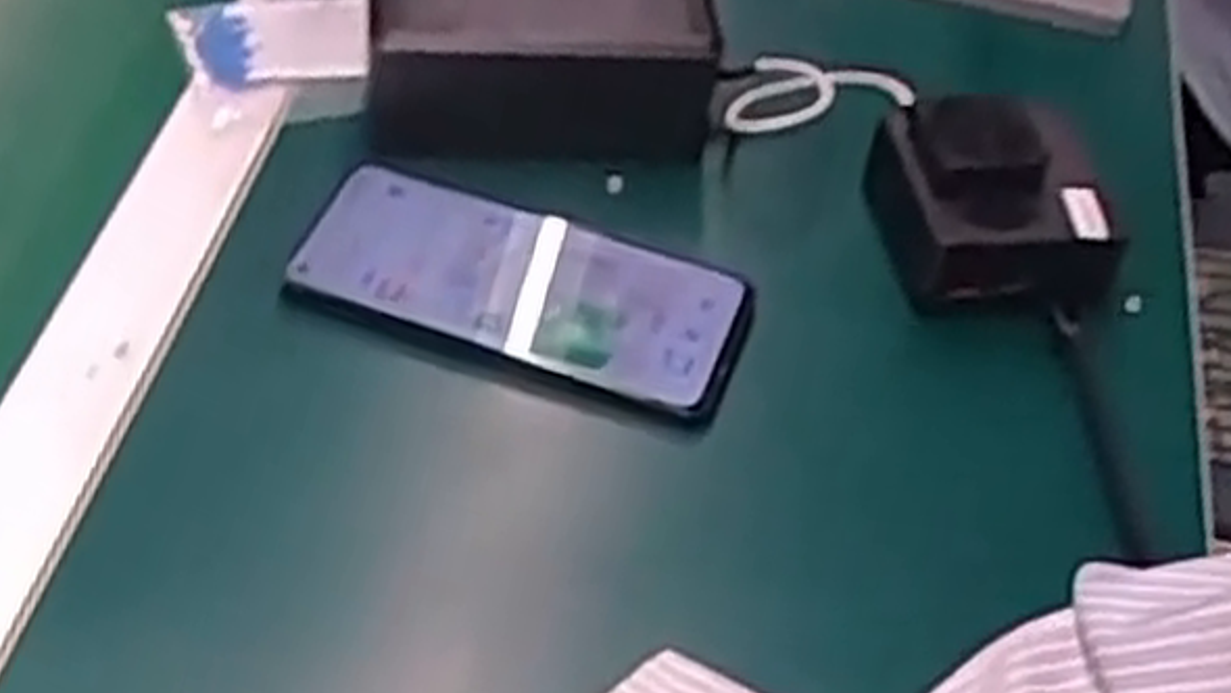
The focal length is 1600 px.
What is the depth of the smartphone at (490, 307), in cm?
56.2
